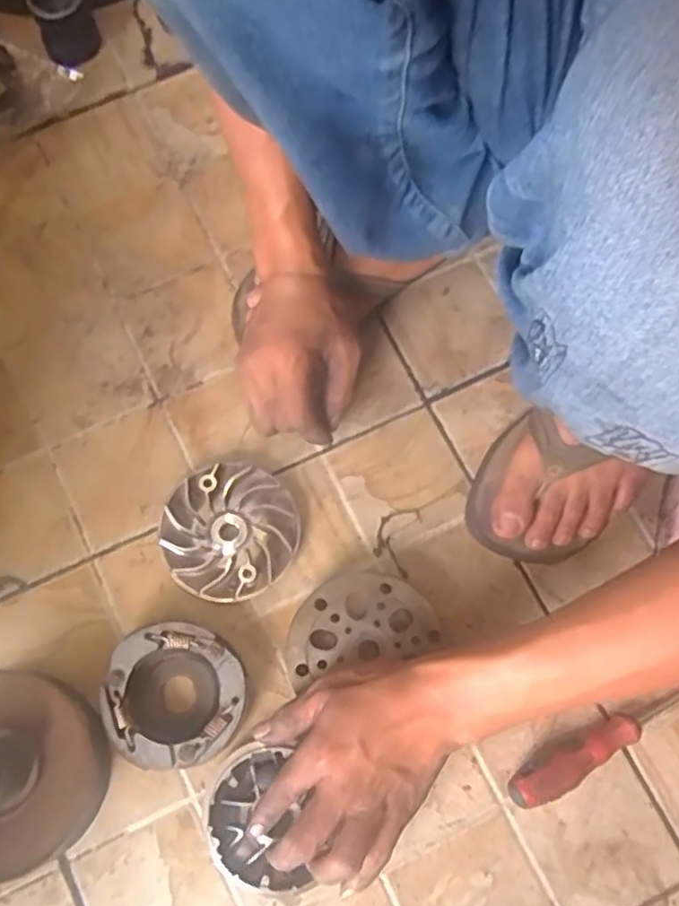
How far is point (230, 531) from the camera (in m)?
0.524
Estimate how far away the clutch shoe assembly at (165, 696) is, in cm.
49.9
